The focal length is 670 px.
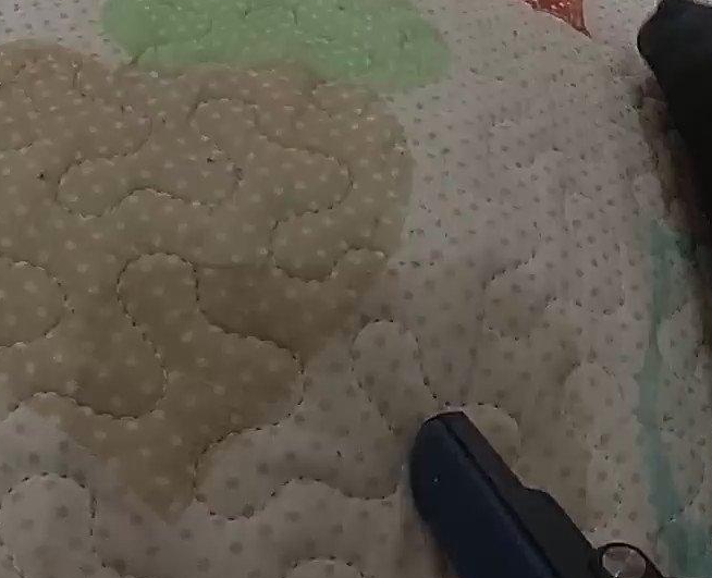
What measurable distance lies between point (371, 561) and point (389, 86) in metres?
0.12

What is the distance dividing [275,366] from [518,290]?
0.183ft

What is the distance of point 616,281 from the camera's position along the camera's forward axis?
15.1 cm

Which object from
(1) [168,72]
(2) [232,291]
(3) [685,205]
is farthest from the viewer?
(3) [685,205]

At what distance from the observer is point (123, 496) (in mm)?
96

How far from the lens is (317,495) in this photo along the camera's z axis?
0.11m

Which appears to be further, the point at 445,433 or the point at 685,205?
the point at 685,205

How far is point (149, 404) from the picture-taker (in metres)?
0.11

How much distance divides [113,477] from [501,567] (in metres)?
0.06

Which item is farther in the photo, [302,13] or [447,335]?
[302,13]

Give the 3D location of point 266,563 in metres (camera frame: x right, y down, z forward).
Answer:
(-0.011, 0.042, 0.097)

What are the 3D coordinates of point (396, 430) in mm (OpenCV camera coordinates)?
(8, 24, 116)

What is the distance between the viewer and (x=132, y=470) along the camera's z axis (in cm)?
9.9

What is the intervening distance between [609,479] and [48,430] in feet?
0.34

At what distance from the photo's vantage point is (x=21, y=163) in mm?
125

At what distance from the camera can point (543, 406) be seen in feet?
0.41

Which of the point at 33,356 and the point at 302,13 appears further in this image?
the point at 302,13

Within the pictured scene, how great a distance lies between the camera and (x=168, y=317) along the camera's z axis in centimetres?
11.5

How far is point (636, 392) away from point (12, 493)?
0.396ft

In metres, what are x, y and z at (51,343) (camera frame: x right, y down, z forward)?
(-0.051, 0.010, 0.106)

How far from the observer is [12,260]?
112 millimetres

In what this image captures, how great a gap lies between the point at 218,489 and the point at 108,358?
2.9cm

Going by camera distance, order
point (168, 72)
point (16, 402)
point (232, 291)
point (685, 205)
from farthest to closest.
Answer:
1. point (685, 205)
2. point (168, 72)
3. point (232, 291)
4. point (16, 402)
